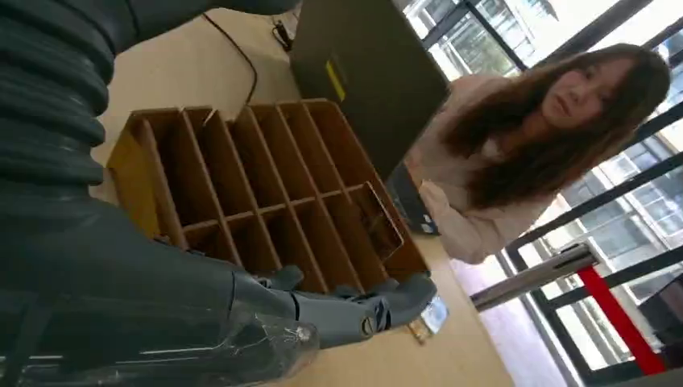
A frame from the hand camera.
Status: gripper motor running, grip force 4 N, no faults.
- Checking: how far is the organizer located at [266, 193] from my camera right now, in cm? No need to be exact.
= 27
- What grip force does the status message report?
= The reported grip force is 4 N.
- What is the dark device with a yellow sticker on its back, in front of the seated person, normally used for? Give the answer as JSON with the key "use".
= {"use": "computing, such as typing and browsing"}
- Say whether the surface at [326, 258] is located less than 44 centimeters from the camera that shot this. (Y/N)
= Y
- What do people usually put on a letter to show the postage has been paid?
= A postage stamp
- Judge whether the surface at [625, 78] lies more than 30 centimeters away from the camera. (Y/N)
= Y
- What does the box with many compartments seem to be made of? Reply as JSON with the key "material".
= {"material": "cardboard"}
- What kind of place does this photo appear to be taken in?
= An indoor room with large windows
